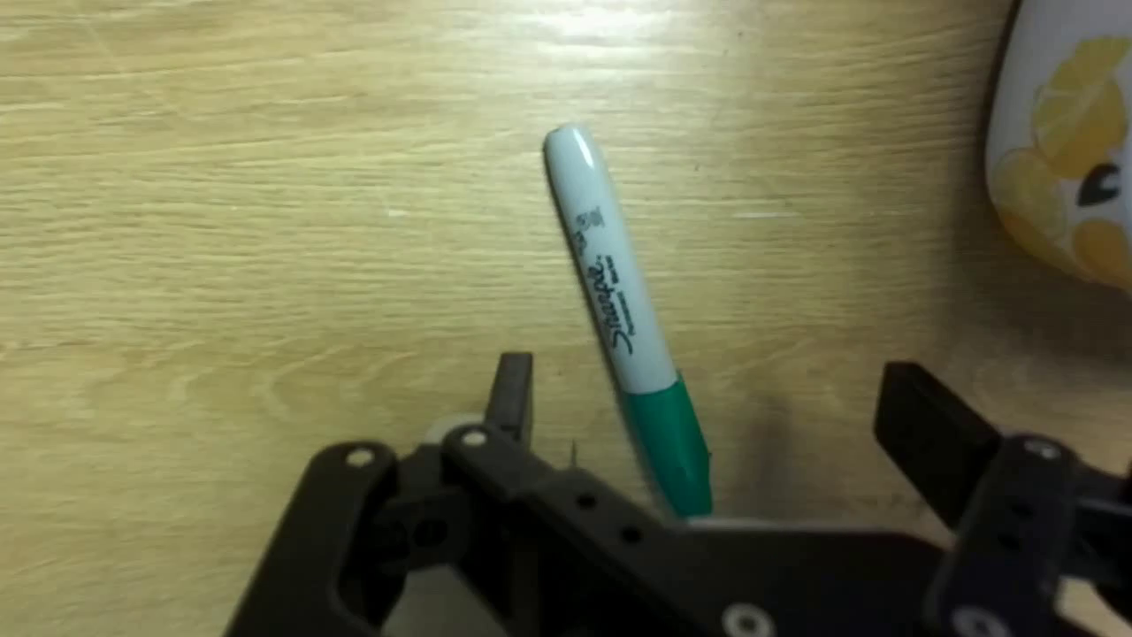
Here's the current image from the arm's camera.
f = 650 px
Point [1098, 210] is 5.9 centimetres above the work surface.
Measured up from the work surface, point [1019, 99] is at 2.3 centimetres.
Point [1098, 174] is 5.8 centimetres above the work surface.
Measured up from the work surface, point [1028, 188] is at 3.2 centimetres.
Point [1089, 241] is 5.5 centimetres above the work surface.
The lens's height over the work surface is 22.1 centimetres.
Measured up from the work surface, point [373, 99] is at 0.0 centimetres.
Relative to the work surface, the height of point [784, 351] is 0.0 centimetres.
